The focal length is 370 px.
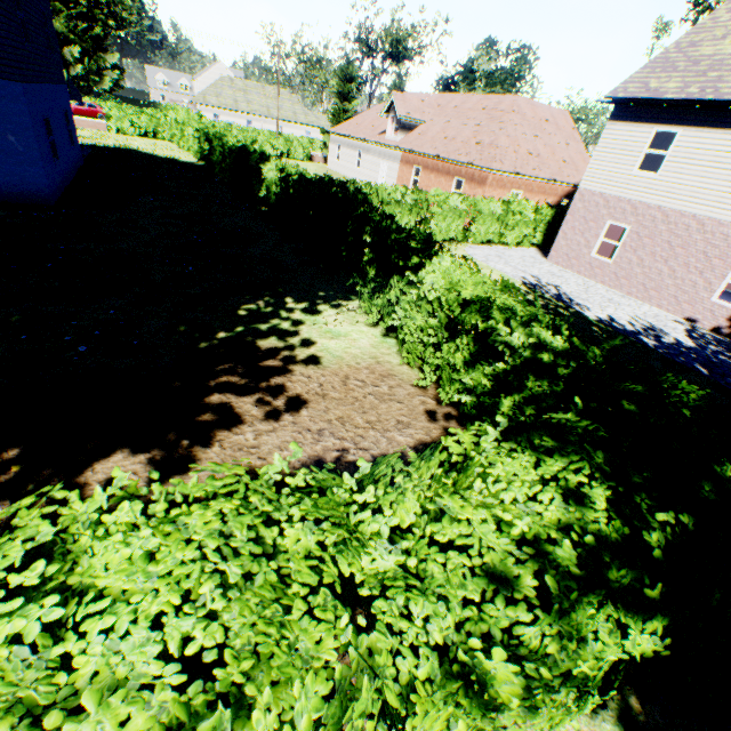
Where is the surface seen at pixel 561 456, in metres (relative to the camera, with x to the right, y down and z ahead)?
(1.62, 0.75, 3.02)

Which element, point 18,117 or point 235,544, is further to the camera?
point 18,117

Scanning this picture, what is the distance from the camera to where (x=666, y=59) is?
15.2 m

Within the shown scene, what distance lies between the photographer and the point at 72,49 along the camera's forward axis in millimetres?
61156

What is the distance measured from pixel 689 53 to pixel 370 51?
2153 inches

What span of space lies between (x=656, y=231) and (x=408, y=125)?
2159 cm

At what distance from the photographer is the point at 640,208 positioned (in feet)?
49.6

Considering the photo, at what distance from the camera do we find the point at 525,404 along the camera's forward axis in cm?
507

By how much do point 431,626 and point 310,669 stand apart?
1.88 ft

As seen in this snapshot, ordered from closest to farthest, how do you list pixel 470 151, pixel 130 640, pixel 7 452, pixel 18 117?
pixel 130 640
pixel 7 452
pixel 18 117
pixel 470 151

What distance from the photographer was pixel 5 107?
1123cm

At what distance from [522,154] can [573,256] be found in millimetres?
9497

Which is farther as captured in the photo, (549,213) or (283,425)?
(549,213)

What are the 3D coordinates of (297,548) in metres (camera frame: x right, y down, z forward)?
(-0.39, 1.05, 2.10)

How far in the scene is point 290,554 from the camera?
2082 millimetres

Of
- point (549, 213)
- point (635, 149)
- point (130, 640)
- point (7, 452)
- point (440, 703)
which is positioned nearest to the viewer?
point (130, 640)

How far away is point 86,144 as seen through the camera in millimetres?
25859

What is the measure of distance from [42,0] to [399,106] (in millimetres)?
21107

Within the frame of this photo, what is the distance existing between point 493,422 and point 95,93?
95.6 meters

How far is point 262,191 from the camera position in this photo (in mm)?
17641

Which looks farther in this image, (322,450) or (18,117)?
(18,117)

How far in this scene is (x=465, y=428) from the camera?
20.9 feet

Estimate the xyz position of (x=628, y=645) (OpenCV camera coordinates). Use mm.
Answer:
(1511, 1609, 2098)
